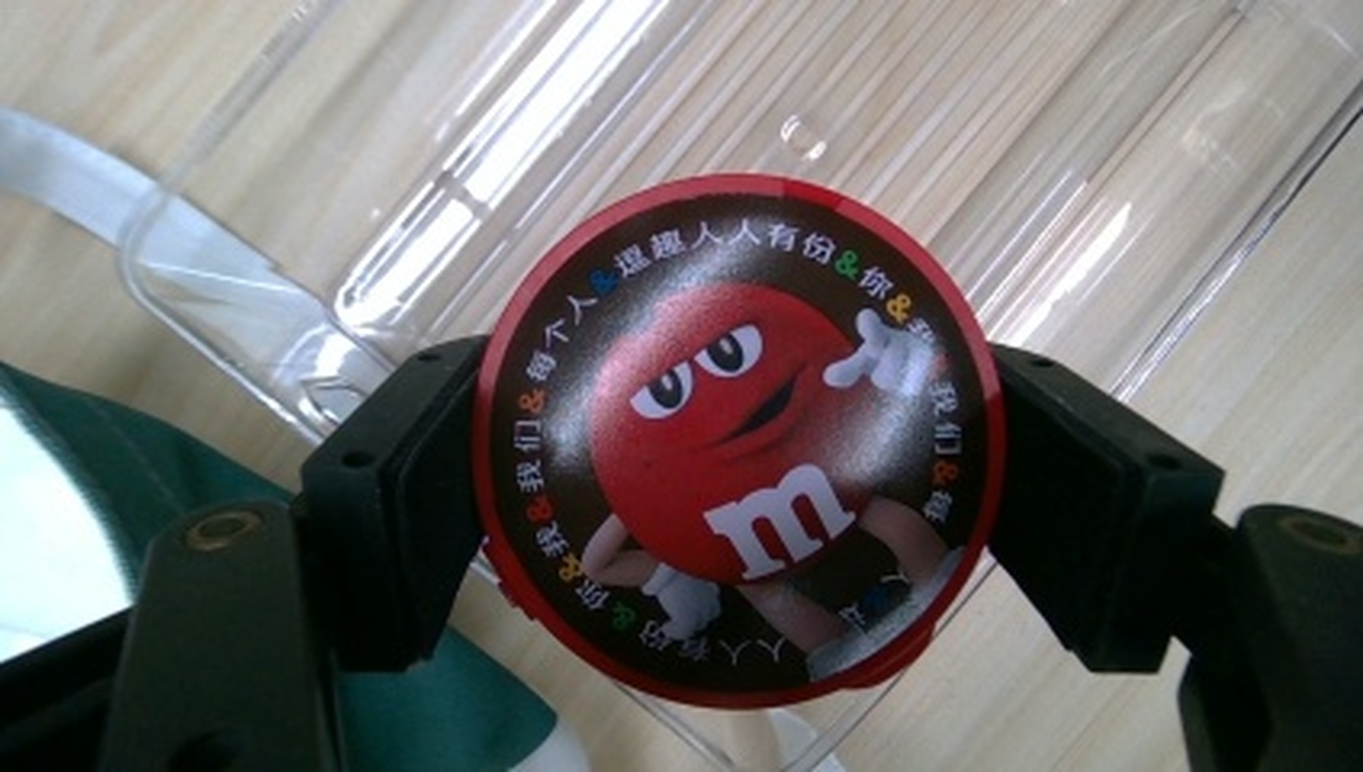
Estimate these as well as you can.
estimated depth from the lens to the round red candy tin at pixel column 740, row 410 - 7.2 cm
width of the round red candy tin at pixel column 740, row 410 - 5.7 cm
